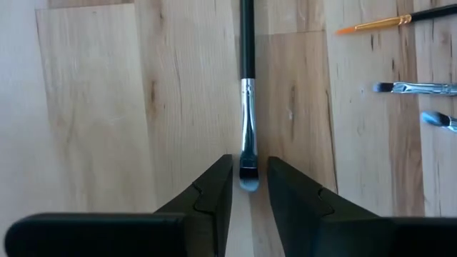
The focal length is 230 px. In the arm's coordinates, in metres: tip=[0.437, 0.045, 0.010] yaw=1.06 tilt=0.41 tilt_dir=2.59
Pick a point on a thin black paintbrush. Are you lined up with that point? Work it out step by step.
Thin black paintbrush: pixel (248, 158)
Spot straight below the gripper: (251, 170)
Gap right in the picture ≈ -0.003 m
Gap up in the picture ≈ 0.007 m
Picture right, in the arm's axes = (cos(yaw), sin(yaw)) = (cos(1.06), sin(1.06)) = (0.489, 0.872)
Picture up, in the arm's axes = (-sin(yaw), cos(yaw)) = (-0.872, 0.489)
Move = gap right × picture right + gap up × picture up = -0.003 × (0.489, 0.872) + 0.007 × (-0.872, 0.489) = (-0.008, 0.001) m
Target = tip + move = (0.437, 0.045) + (-0.008, 0.001) = (0.429, 0.046) m
Length of the move = √((-0.008)² + 0.001²) = 0.008 m
Lined up (within 0.02 m)? 0.008 < 0.02, so yes
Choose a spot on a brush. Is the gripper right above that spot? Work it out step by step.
Brush: pixel (440, 11)
Spot straight below the gripper: (251, 170)
Gap right in the picture ≈ 0.085 m
Gap up in the picture ≈ 0.072 m
Picture right, in the arm's axes = (cos(yaw), sin(yaw)) = (cos(1.06), sin(1.06)) = (0.489, 0.872)
Picture up, in the arm's axes = (-sin(yaw), cos(yaw)) = (-0.872, 0.489)
Move = gap right × picture right + gap up × picture up = 0.085 × (0.489, 0.872) + 0.072 × (-0.872, 0.489) = (-0.021, 0.109) m
Target = tip + move = (0.437, 0.045) + (-0.021, 0.109) = (0.416, 0.154) m
Length of the move = √((-0.021)² + 0.109²) = 0.111 m
Lined up (within 0.02 m)? 0.111 ≥ 0.02, so no
